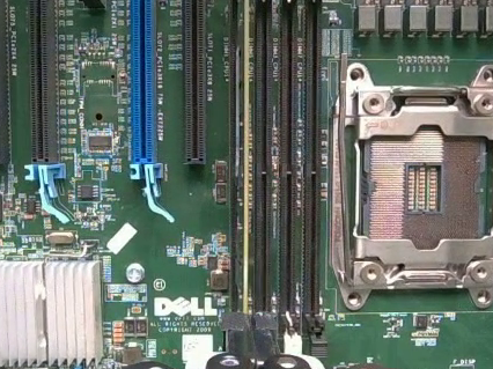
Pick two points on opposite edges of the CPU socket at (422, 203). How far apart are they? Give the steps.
Actual size ≈ 8.4 cm
Opposite edges: (421, 87), (423, 289)
Apparent size = √((423 - 421)² + (289 - 87)²) = 202 px
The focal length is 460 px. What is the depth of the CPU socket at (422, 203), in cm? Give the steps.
Depth = focal length × actual size / apparent size = 460 × 8.4 / 202 = 19.1 cm
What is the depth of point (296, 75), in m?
0.19
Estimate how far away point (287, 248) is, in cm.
19.0
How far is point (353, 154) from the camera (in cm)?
18.9
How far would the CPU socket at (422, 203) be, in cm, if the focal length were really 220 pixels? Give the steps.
Depth = focal length × actual size / apparent size = 220 × 8.4 / 202 = 9.1 cm
